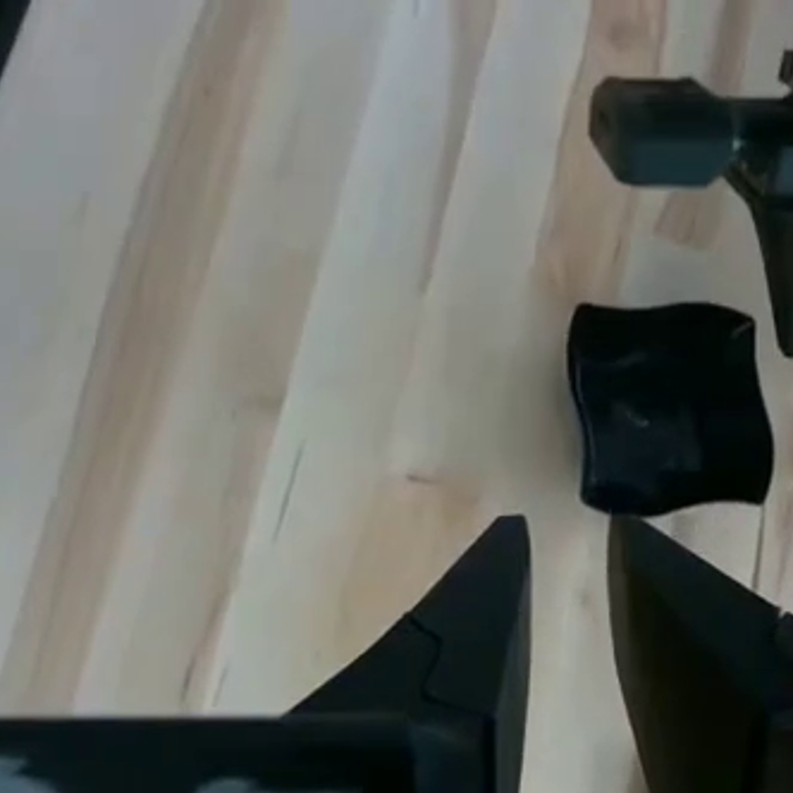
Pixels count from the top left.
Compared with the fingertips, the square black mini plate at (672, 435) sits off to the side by 6.0 centimeters to the right.
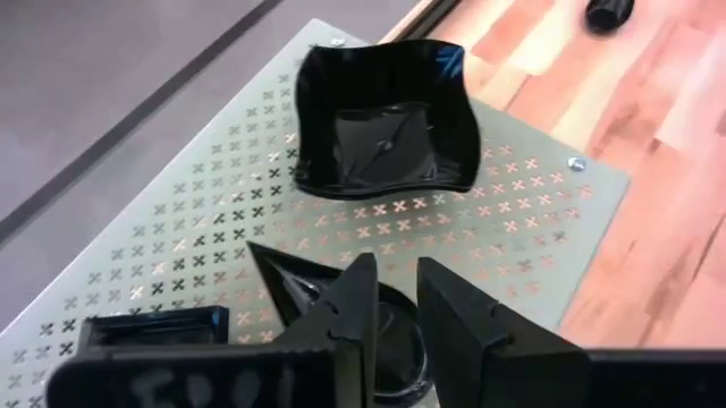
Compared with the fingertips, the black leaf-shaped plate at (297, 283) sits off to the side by 4.2 centimeters to the left.
